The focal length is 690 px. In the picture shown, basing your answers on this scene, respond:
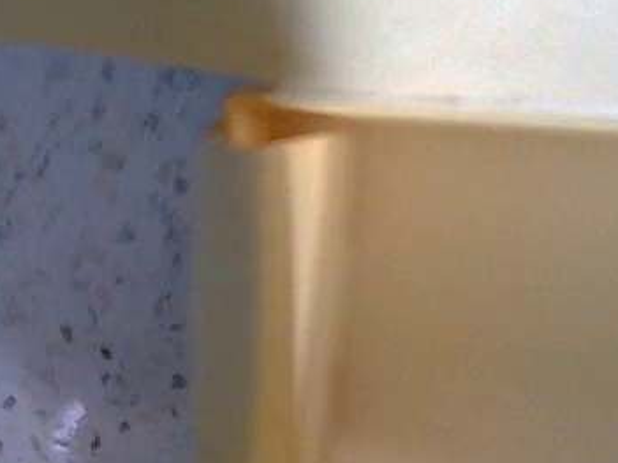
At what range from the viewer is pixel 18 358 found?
0.362ft

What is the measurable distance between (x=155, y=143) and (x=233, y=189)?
0.053 ft

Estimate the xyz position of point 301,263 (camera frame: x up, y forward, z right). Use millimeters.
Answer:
(-5, 100, -1)

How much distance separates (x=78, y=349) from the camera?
110 mm

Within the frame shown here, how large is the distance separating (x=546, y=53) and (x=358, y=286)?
42 millimetres

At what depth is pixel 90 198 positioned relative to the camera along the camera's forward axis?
0.345 ft

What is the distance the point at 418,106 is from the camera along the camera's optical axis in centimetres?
10.2

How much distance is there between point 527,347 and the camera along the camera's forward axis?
0.109m

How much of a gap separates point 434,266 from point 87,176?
5.5 centimetres

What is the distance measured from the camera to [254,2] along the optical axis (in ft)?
0.327

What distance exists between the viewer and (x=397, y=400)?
111 millimetres

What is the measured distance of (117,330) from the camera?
10.9 centimetres

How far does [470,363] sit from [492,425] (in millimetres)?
11

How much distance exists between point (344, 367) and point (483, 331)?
0.073 ft

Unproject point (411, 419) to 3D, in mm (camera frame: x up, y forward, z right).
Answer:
(-31, 112, 17)

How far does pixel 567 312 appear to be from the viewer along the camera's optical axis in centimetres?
10.7

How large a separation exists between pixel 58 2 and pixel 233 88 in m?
0.028

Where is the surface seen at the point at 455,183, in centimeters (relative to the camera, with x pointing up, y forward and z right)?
(0.7, 10.4, 2.1)
